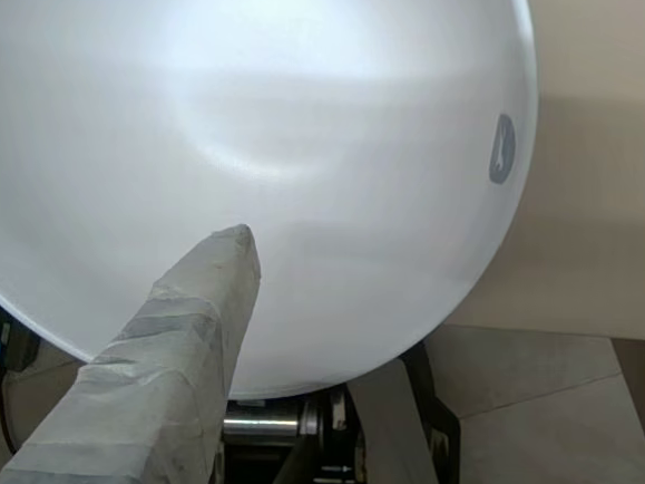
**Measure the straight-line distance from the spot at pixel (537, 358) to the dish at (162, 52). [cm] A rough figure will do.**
Around 113 cm, point to point.

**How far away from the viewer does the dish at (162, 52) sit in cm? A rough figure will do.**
The depth is 17 cm.

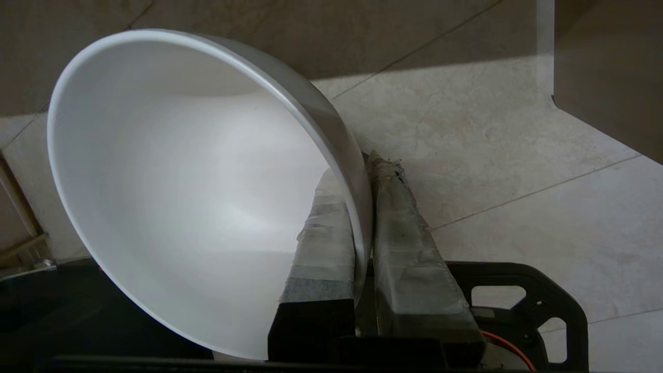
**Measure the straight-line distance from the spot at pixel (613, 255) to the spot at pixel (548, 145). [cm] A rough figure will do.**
Around 27 cm, point to point.

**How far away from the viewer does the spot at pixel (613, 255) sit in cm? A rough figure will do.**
The depth is 65 cm.

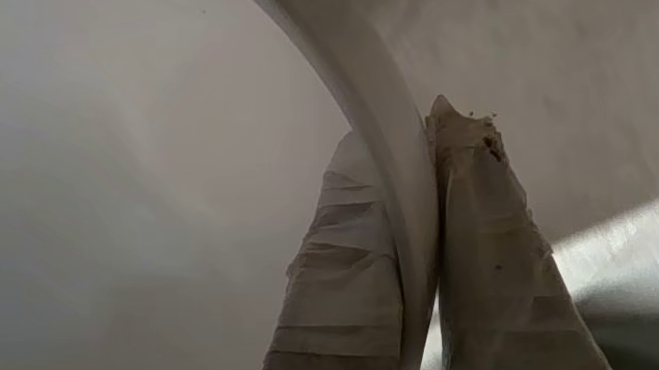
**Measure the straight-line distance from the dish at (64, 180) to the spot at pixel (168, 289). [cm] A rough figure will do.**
Around 4 cm, point to point.

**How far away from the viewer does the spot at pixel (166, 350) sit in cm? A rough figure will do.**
The depth is 17 cm.

